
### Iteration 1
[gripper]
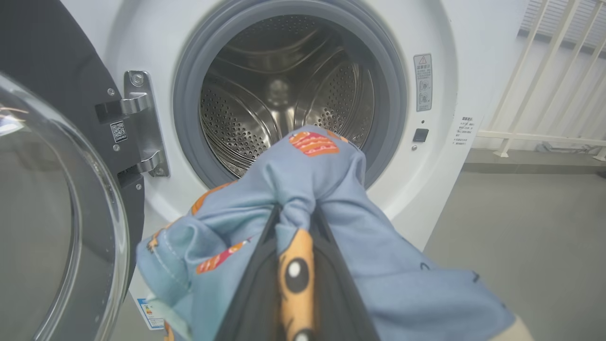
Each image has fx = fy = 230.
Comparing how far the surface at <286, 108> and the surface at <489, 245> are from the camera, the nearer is the surface at <286, 108>.
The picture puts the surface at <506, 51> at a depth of 30.6 cm.

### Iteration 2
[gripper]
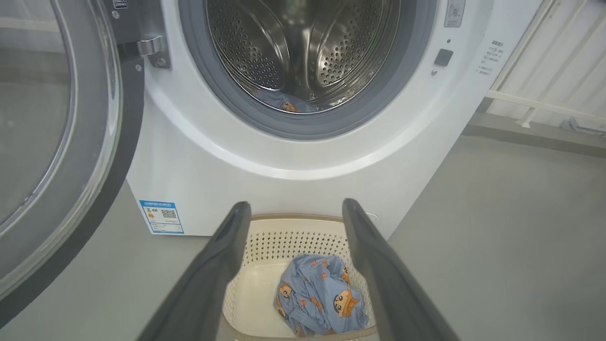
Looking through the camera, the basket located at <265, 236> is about 49.3 cm away.
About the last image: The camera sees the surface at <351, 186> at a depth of 46.5 cm.
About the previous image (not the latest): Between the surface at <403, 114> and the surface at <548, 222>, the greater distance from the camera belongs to the surface at <548, 222>.
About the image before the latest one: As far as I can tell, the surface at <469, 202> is 104.4 cm from the camera.
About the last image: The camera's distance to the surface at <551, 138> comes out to 122.2 cm.
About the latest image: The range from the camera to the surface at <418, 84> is 35.4 cm.
